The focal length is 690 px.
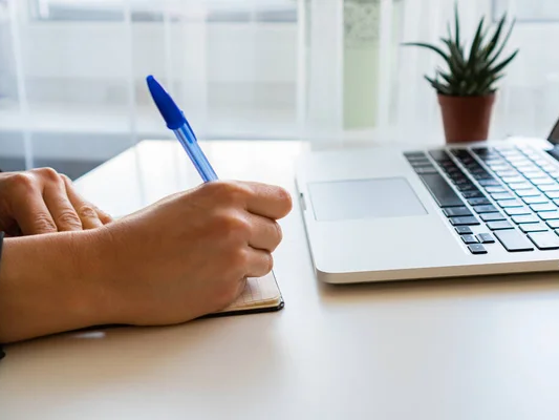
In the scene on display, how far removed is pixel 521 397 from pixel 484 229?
0.24 m

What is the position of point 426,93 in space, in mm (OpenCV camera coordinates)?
(325, -256, 1519)

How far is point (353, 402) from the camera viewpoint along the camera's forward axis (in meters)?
0.42

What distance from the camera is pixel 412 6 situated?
145cm

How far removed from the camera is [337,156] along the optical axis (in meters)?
0.93

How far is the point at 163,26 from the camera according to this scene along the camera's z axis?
1.59 m

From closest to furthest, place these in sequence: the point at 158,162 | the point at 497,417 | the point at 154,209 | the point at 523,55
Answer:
the point at 497,417 → the point at 154,209 → the point at 158,162 → the point at 523,55

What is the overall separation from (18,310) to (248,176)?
48 centimetres

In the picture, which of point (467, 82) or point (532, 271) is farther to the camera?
point (467, 82)

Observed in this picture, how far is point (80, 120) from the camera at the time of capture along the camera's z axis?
1.76 meters

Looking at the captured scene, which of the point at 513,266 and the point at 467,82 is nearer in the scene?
the point at 513,266

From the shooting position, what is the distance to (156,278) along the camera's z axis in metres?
0.51

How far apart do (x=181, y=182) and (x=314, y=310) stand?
0.43 m

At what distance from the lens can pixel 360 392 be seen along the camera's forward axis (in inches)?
17.0

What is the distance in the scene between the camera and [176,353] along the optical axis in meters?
0.49

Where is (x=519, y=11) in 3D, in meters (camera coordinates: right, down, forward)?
(0.51, -0.42, 1.44)

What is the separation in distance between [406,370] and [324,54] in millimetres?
1147

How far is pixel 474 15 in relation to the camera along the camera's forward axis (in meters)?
1.43

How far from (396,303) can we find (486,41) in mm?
1032

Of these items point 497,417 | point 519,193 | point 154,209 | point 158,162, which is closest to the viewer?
point 497,417

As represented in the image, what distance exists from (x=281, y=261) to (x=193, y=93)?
40.5 inches

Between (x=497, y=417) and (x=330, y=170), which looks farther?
(x=330, y=170)

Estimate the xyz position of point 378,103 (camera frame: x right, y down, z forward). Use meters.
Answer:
(0.22, -0.24, 1.54)
